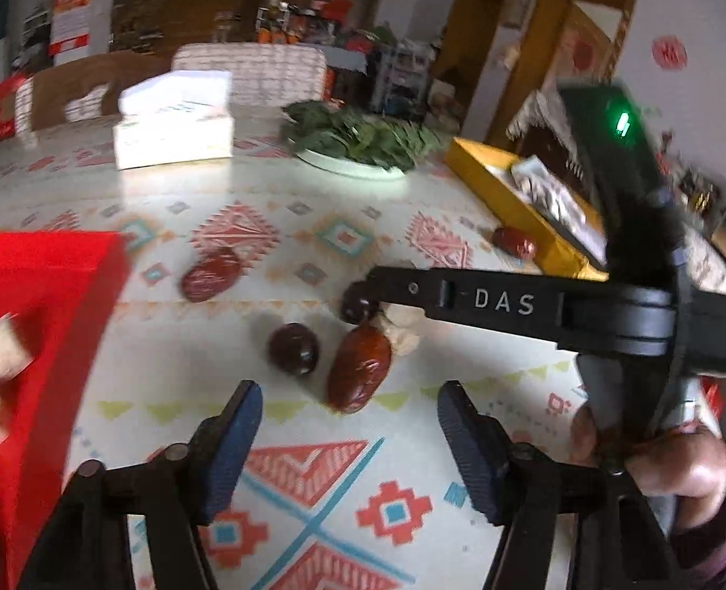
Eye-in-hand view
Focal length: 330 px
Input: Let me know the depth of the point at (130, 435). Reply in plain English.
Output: 118 millimeters.
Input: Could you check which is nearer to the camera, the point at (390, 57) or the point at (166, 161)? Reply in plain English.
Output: That would be the point at (166, 161).
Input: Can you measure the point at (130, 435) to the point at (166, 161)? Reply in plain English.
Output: It's about 300 millimeters.
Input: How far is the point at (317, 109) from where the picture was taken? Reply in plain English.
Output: 368 millimeters from the camera.
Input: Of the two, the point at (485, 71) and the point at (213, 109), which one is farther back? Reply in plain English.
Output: It would be the point at (485, 71).
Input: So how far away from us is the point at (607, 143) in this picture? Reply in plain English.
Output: I'd estimate 78 millimeters.
